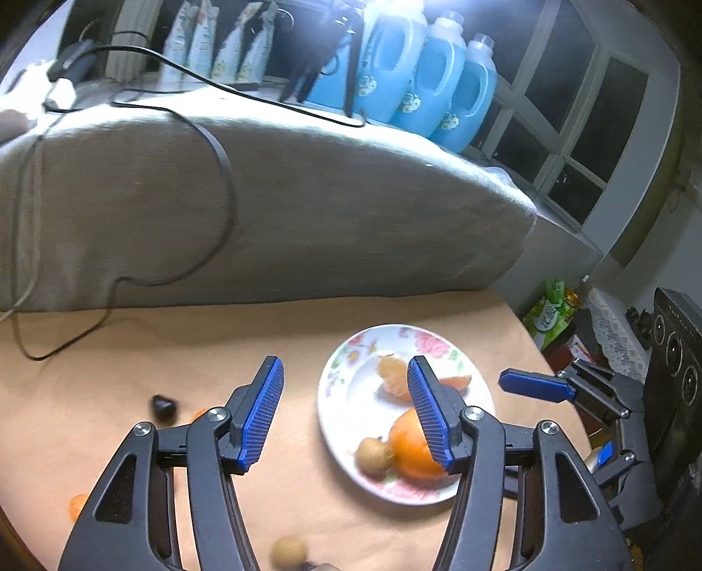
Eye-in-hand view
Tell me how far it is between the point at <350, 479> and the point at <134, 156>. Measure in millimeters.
295

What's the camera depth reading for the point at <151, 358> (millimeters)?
193

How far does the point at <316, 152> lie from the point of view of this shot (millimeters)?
183

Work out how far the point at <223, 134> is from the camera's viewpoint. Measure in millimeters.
147

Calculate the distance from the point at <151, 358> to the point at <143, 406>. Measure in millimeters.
47

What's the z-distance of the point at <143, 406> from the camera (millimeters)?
162

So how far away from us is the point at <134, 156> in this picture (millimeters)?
126

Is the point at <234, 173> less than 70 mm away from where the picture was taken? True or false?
false

